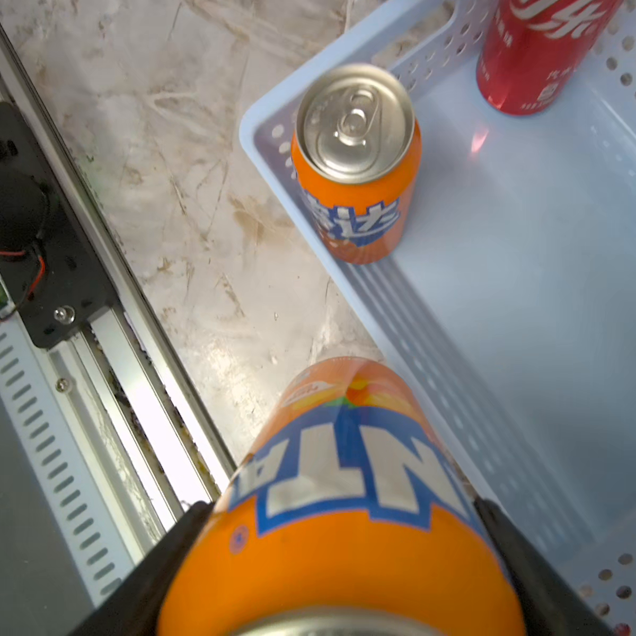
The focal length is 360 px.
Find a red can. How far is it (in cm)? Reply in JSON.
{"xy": [541, 34], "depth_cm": 20.5}
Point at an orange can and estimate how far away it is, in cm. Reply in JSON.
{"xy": [358, 147], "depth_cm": 16.1}
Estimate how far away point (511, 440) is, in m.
0.248
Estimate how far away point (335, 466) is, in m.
0.070
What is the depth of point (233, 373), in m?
0.272
